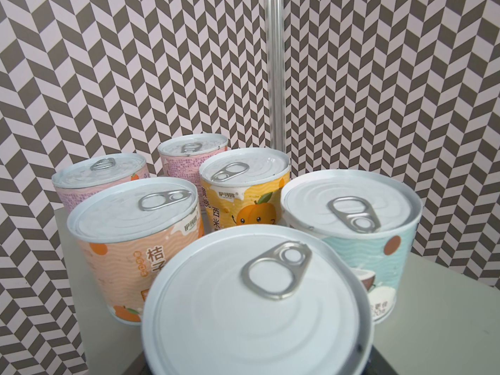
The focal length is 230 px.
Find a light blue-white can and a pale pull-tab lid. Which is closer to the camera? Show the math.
Light blue-white can: pixel (360, 210), depth ≈ 12.7 cm
Pale pull-tab lid: pixel (291, 254), depth ≈ 9.9 cm
Comparison: 9.9 < 12.7
Closer to the camera: pale pull-tab lid
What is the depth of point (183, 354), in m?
0.068
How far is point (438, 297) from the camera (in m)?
0.150
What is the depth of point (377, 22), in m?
0.438
